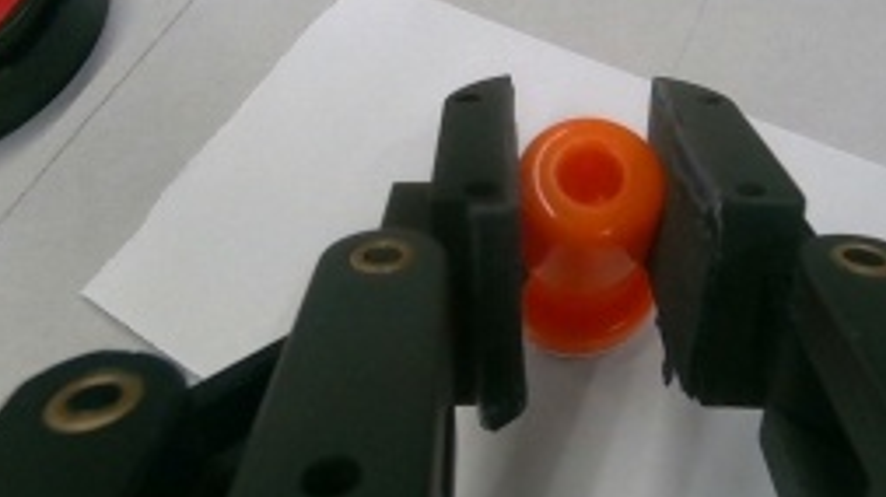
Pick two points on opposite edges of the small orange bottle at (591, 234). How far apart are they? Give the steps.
Actual span ≈ 3.2 cm
Edge pixels: (591, 120), (591, 355)
Span in pixels = 355 - 120 = 235 px
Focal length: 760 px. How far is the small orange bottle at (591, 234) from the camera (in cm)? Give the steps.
Depth = focal length * actual span / span in pixels = 760 * 3.2 / 235 = 10.3 cm
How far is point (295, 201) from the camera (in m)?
0.122
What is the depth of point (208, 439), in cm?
6.9
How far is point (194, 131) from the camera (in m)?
0.129
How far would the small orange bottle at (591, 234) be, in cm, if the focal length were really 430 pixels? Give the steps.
Depth = focal length * actual span / span in pixels = 430 * 3.2 / 235 = 5.9 cm
